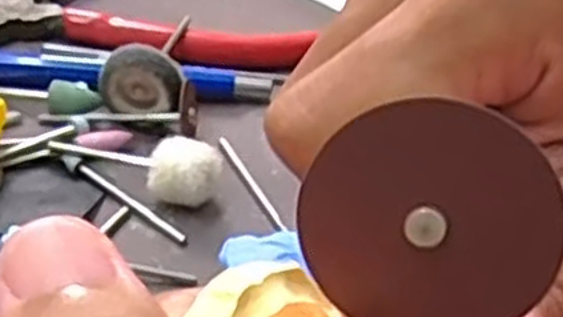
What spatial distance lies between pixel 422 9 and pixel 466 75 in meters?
0.013

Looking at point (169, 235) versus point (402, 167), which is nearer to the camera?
point (402, 167)

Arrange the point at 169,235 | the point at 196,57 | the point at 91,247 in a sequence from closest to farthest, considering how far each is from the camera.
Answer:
the point at 91,247
the point at 169,235
the point at 196,57

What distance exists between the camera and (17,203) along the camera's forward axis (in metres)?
0.229

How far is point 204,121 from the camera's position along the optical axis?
0.874ft

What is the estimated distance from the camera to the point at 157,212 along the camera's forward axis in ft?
0.765

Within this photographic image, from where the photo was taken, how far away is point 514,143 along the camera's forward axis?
11.7 centimetres

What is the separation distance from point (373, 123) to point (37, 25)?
0.185 metres

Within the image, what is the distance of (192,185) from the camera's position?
0.229m

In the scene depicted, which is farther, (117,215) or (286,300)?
(117,215)

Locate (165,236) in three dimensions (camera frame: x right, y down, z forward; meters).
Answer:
(-0.029, 0.020, 0.230)

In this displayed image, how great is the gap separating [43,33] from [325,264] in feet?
0.596

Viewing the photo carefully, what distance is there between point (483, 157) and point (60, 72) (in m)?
0.172

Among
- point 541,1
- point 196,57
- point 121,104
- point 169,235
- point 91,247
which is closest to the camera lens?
point 91,247

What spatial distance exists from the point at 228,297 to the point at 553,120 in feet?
0.245

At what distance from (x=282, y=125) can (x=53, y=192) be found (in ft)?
0.299

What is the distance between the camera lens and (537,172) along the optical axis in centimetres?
11.7

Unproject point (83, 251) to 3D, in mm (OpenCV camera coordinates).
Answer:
(-25, 12, 113)

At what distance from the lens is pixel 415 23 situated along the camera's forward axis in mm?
158

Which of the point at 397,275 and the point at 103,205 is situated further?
the point at 103,205

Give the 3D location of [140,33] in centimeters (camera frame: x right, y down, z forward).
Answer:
(-4.3, -3.8, 27.9)

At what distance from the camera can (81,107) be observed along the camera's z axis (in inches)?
10.00

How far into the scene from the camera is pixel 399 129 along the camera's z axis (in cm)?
11.9
